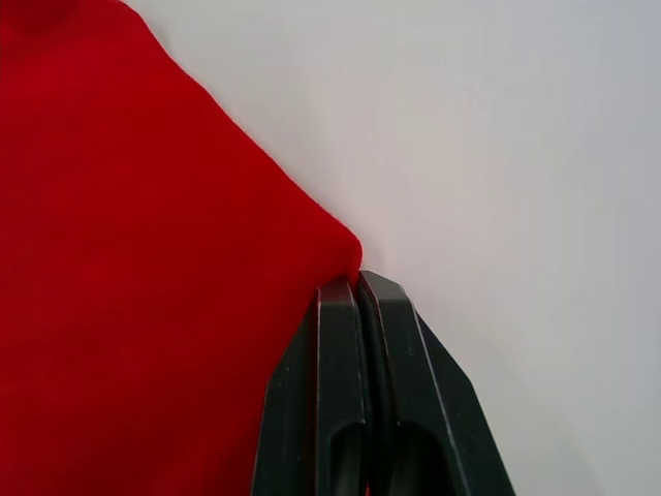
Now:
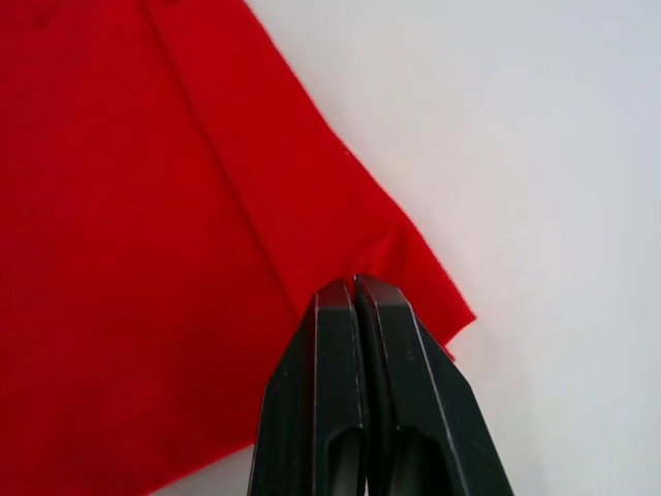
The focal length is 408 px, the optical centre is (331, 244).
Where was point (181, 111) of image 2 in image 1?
out of view
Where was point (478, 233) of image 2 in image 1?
hidden
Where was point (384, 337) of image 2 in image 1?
on the gripper
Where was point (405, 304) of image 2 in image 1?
on the gripper
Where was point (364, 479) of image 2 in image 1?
on the gripper
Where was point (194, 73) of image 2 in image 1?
out of view
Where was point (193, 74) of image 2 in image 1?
out of view
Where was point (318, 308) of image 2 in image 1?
on the gripper
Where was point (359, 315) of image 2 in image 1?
on the gripper
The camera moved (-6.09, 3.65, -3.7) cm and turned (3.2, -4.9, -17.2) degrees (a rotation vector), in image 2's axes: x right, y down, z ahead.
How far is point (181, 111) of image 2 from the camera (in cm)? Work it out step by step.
In image 1: out of view, so can't triangulate
Depth ≈ 15.3 cm
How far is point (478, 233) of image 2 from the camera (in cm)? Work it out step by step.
In image 1: hidden, so can't triangulate
Depth ≈ 12.9 cm
